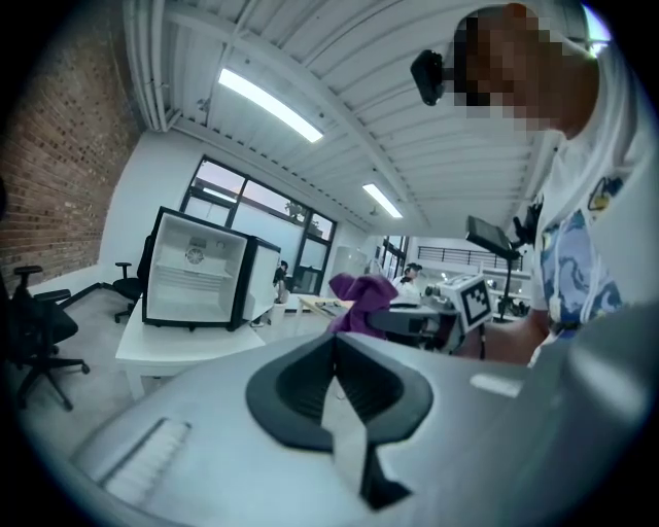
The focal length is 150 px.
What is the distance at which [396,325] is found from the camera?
0.19 m

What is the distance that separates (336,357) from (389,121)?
1929mm

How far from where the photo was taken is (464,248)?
10.452 ft

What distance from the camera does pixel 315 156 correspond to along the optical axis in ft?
6.96

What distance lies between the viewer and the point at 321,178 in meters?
2.70

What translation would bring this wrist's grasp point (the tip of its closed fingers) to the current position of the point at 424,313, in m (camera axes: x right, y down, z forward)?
(0.120, 0.023, 0.075)

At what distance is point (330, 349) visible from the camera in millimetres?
96

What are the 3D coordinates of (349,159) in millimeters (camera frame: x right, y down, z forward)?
(279, -1420, 2012)

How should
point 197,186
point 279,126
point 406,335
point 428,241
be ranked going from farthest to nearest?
1. point 428,241
2. point 197,186
3. point 279,126
4. point 406,335

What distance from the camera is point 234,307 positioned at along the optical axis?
23.68 inches

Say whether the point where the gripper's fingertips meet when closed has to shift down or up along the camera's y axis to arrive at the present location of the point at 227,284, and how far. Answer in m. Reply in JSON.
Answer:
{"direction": "down", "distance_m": 0.077}

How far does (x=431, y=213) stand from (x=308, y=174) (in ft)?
8.30

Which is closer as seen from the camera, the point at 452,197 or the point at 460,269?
the point at 452,197

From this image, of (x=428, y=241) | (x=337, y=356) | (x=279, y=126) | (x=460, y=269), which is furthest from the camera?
(x=428, y=241)

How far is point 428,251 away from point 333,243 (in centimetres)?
262.9

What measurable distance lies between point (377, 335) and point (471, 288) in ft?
0.48

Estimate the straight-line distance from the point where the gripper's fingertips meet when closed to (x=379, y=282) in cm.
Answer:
11.3

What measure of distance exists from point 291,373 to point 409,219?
3.88m

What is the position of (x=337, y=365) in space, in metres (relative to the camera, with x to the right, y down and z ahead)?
(0.005, 0.077, 0.097)

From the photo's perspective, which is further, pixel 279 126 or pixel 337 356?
pixel 279 126

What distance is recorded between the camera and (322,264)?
394.3 cm

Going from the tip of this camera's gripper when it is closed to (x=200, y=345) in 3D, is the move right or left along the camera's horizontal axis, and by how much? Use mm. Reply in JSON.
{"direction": "left", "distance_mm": 503}

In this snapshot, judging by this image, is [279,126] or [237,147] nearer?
[279,126]

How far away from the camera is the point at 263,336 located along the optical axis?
6.611ft

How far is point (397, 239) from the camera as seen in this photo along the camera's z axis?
14.369ft

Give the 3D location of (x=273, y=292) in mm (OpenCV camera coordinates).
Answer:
(-378, 236, 984)

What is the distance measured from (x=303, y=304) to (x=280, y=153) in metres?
2.30
